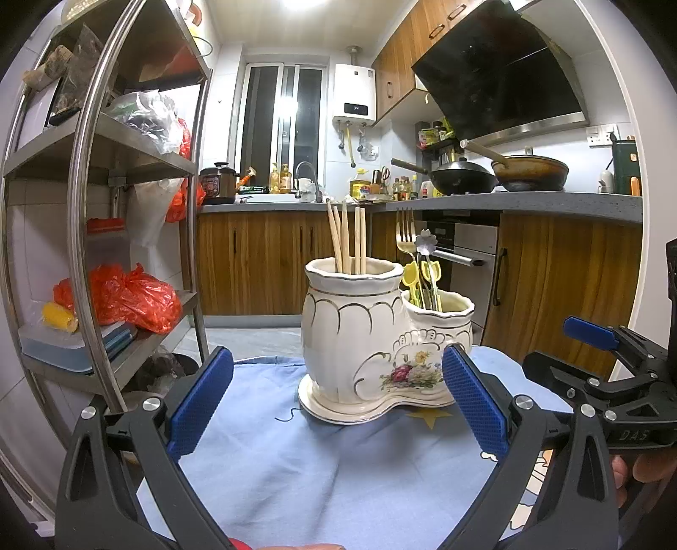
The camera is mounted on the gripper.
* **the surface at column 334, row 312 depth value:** 7.6 inches
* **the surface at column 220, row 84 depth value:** 60.8 inches
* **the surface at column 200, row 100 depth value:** 25.6 inches
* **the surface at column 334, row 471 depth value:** 6.5 inches
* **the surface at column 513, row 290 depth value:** 20.9 inches
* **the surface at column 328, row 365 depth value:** 7.9 inches
